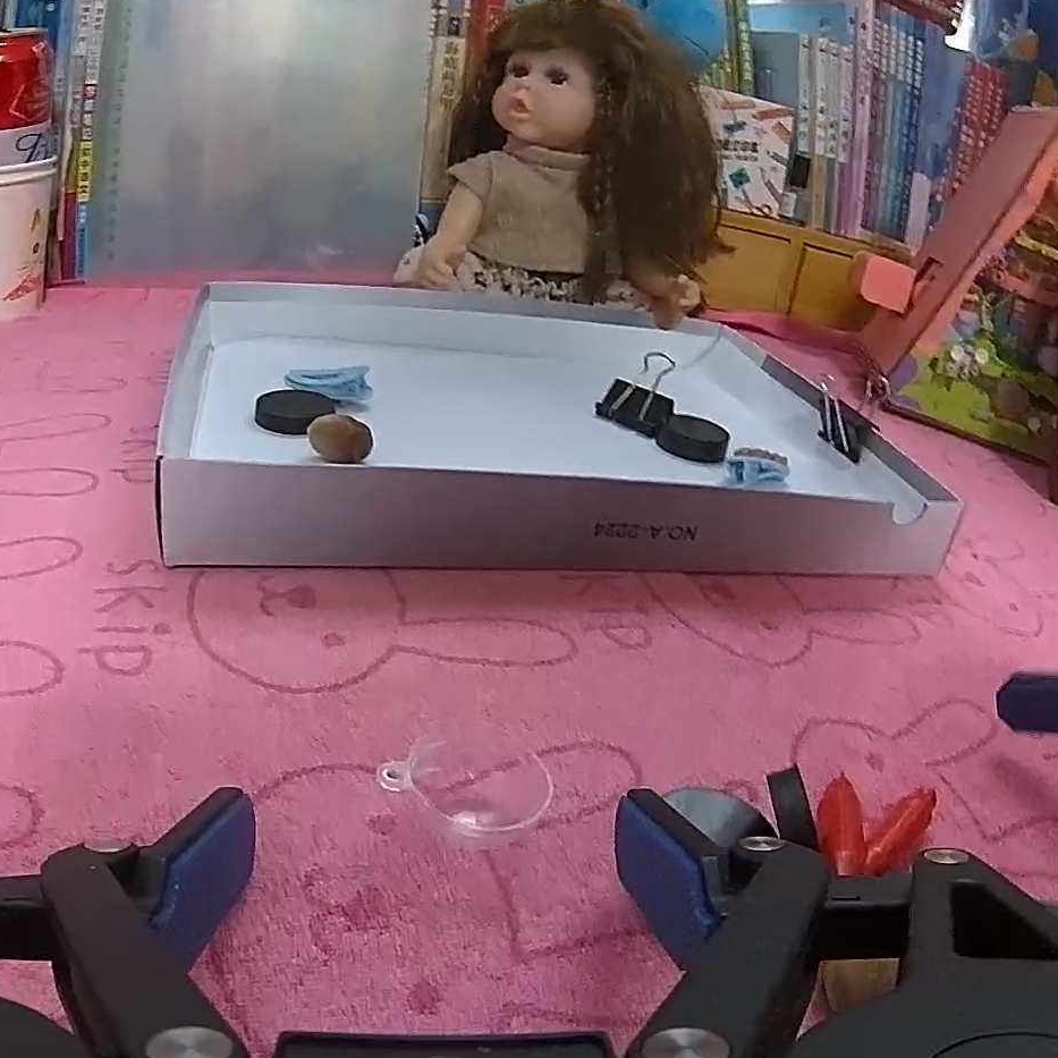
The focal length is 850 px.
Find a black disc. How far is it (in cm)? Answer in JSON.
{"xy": [695, 439], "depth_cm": 35.5}
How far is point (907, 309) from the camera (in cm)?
49.6
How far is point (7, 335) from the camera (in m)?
0.426
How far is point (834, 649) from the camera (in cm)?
25.7
